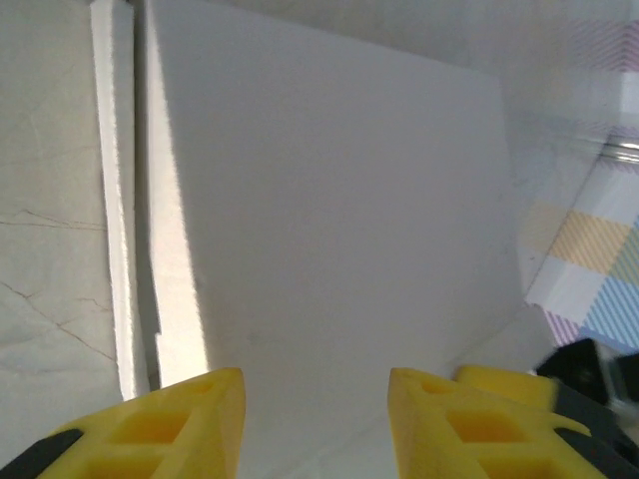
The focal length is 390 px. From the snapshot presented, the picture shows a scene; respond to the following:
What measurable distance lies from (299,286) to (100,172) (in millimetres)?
75

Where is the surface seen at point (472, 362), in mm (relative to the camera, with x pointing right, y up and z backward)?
(79, -61, -194)

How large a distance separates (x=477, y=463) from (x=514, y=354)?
174 mm

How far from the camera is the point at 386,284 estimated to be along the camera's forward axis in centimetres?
16.8

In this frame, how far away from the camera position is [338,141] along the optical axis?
0.529 feet

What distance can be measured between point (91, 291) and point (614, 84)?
647mm

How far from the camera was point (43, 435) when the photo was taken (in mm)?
135

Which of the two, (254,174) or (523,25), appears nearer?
(254,174)

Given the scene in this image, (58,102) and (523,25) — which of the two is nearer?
(58,102)

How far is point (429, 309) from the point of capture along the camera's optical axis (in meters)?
0.182

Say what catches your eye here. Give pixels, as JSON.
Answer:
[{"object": "white thin-cardboard paper box", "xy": [329, 200]}]

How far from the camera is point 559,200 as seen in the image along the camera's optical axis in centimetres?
52.8

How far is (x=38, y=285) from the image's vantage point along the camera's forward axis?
117mm

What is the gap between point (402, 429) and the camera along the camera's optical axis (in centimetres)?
8.1

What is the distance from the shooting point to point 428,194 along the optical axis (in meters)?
0.187

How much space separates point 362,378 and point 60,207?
120mm

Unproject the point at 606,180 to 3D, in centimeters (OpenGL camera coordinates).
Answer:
(48.6, 10.1, -64.4)

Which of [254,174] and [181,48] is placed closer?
[181,48]
